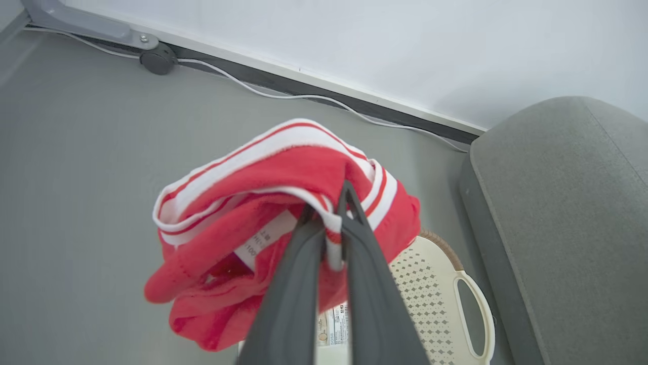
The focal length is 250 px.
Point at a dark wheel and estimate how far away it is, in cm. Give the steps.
Pixel: (158, 58)
Opposite edges: (148, 70), (169, 47)
Apparent size = √((169 − 148)² + (70 − 47)²) = 31 px
Physical size ≈ 5.5 cm
Distance from the camera = focal length × physical size ÷ apparent size = 250 × 5.5 ÷ 31 = 44.4 cm
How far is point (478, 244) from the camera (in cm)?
49.0
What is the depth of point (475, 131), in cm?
65.2
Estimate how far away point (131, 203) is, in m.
0.328
